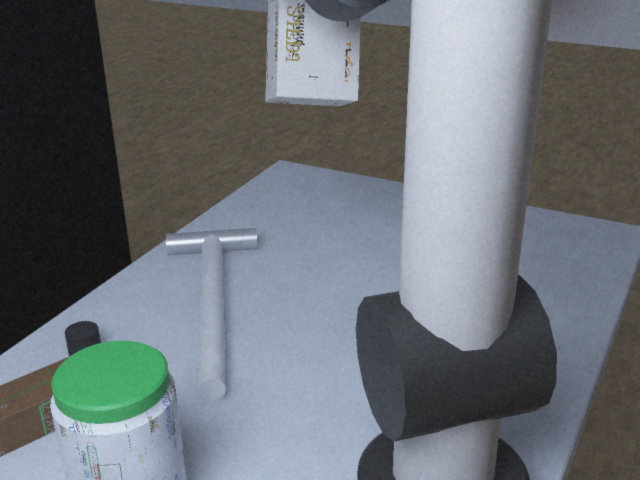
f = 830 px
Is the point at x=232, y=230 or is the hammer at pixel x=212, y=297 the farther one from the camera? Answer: The point at x=232, y=230
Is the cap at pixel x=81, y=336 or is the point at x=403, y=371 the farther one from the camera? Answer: The cap at pixel x=81, y=336
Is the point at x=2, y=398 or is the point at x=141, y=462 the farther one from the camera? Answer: The point at x=2, y=398
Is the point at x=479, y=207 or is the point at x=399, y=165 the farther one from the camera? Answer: The point at x=399, y=165
